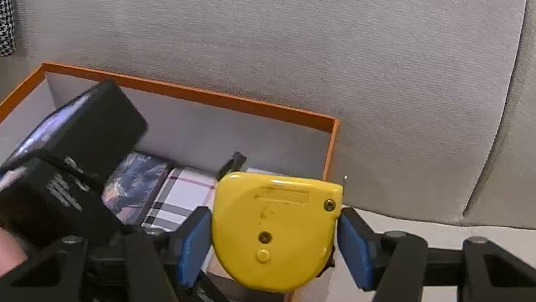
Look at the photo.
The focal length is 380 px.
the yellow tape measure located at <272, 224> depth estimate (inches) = 5
